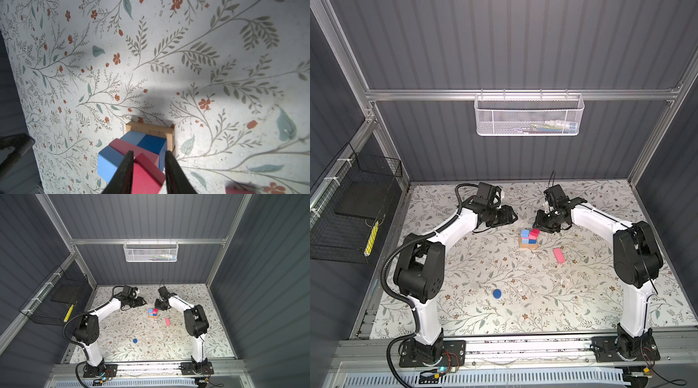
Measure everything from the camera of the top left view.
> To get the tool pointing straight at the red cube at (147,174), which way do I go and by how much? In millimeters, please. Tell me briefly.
1 mm to the left and 9 mm down, roughly.
